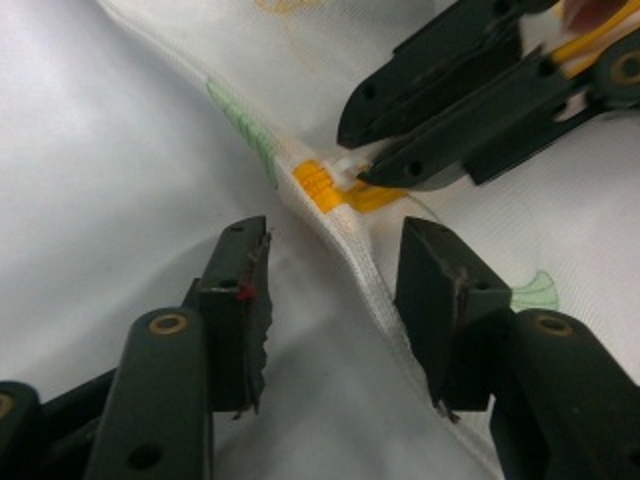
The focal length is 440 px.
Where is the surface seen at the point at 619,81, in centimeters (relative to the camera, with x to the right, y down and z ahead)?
(5.5, -2.9, 8.3)

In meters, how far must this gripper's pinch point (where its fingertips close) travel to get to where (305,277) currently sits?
0.009

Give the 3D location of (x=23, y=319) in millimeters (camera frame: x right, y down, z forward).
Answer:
(-72, 19, 100)

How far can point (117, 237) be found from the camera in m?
0.113

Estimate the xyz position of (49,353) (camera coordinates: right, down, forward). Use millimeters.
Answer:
(-65, 27, 99)

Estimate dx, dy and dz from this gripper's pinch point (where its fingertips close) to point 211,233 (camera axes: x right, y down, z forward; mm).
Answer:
(-33, -10, 7)

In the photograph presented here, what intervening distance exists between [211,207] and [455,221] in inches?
2.90

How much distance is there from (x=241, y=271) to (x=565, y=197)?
13.2 cm

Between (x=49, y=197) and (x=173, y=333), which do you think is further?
(x=49, y=197)

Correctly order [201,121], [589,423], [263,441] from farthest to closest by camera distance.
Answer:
[201,121] → [263,441] → [589,423]

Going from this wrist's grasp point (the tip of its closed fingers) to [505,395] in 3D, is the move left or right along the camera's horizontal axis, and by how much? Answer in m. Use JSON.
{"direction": "right", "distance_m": 0.026}

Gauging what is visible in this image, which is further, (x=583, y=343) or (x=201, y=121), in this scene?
(x=201, y=121)

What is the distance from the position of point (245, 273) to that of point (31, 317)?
64 mm

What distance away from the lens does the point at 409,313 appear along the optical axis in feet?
0.303

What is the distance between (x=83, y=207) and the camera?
4.44 inches

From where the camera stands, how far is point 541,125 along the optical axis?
9.4cm

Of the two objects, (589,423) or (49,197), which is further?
(49,197)

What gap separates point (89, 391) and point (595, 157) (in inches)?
7.09

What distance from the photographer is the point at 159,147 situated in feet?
0.407

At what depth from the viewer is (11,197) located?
0.108 metres

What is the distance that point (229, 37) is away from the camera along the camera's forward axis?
142 millimetres

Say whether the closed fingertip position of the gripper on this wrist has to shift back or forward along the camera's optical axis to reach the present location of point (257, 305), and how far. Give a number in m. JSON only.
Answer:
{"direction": "back", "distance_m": 0.035}

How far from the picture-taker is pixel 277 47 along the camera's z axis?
146 mm

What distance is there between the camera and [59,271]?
0.347ft

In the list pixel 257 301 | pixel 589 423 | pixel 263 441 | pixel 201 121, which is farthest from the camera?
pixel 201 121

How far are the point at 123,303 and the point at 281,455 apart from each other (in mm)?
55

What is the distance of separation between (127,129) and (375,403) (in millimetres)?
104
